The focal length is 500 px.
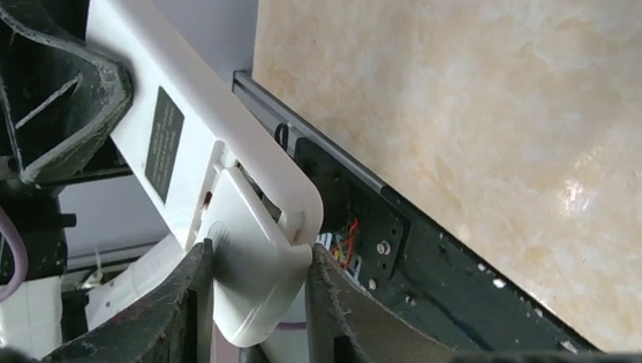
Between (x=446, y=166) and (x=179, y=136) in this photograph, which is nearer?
(x=179, y=136)

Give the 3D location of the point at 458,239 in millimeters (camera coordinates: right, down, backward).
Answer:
(112, 48, -424)

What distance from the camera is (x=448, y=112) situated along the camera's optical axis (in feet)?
1.340

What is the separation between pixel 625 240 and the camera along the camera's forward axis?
1.013 ft

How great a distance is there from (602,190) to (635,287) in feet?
0.194

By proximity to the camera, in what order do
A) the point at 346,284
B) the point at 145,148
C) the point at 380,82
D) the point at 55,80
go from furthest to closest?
the point at 380,82 → the point at 55,80 → the point at 145,148 → the point at 346,284

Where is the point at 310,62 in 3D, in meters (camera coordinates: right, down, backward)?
(-0.013, -0.135, -0.570)

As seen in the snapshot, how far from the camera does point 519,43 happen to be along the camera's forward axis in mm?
348

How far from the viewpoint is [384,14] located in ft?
1.495

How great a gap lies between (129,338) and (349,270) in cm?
47.6

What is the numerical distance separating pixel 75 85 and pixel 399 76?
31.7 cm

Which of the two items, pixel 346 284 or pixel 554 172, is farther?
pixel 554 172

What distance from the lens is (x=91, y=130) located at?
175 millimetres

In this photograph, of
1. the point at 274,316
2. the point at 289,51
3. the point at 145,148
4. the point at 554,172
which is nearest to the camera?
the point at 274,316

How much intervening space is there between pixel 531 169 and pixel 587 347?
0.394 feet

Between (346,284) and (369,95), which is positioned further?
(369,95)

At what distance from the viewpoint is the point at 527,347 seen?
37.5cm

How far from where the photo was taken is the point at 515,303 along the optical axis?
1.242ft

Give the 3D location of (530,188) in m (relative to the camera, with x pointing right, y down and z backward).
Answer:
(0.143, 0.005, -0.357)

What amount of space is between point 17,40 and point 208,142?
133 mm

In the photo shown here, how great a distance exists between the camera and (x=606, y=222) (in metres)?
0.317

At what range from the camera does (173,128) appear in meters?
0.150

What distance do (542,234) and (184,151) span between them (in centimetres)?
28.6
